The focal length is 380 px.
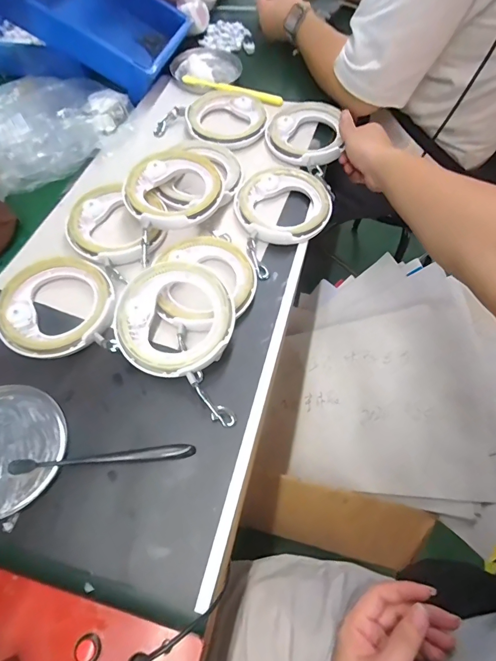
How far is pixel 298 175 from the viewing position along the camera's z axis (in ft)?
1.801

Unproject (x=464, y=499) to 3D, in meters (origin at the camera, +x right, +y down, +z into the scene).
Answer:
(0.387, 0.301, 0.683)

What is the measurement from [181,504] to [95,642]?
0.121 m

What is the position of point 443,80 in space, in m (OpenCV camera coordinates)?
(0.326, -0.416, 0.635)

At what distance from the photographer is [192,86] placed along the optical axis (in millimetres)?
681

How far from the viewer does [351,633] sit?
360 mm

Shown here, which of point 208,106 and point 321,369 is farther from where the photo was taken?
point 321,369

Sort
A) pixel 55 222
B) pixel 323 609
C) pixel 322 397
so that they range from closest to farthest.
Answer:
pixel 323 609, pixel 55 222, pixel 322 397

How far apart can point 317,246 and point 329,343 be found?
0.527 m

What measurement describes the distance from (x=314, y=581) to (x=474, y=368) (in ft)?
1.506

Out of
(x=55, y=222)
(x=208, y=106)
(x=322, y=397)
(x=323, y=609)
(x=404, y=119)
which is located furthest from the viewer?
(x=322, y=397)

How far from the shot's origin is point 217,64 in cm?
71.4

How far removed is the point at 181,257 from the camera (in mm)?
482

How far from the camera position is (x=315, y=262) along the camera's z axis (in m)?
1.320

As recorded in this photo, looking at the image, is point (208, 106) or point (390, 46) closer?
point (390, 46)

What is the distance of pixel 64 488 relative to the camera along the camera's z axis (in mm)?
373

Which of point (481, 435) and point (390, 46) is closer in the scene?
point (390, 46)

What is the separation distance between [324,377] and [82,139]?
26.65 inches

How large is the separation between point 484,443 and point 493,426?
3.4 centimetres

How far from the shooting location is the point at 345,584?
1.681 ft

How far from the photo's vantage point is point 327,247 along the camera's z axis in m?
1.355

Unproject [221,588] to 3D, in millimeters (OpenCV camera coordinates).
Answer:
(-24, 227, 336)

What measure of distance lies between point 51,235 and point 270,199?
0.315 metres
